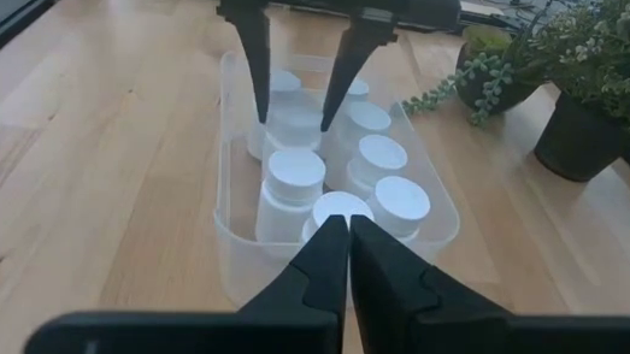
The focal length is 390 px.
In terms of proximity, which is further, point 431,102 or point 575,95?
point 431,102

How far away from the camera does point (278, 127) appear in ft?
0.884

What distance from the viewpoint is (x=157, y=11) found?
0.519m

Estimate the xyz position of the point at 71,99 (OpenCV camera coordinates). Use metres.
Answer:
(-0.225, -0.072, 0.355)

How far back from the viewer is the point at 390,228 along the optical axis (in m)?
0.229

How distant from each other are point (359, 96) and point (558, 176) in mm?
256

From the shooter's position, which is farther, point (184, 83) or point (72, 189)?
point (184, 83)

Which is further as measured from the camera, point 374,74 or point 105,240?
point 374,74

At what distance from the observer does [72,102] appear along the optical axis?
35.3cm

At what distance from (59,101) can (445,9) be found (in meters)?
0.334

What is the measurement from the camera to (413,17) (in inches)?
9.43

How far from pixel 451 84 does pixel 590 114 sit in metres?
0.148

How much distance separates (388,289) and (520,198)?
14.37 inches

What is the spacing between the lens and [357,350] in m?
0.239

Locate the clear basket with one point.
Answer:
(241, 247)

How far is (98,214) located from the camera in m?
0.271

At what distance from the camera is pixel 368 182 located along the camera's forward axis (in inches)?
10.50

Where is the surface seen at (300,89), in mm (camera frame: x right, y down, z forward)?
(-11, -68, 305)
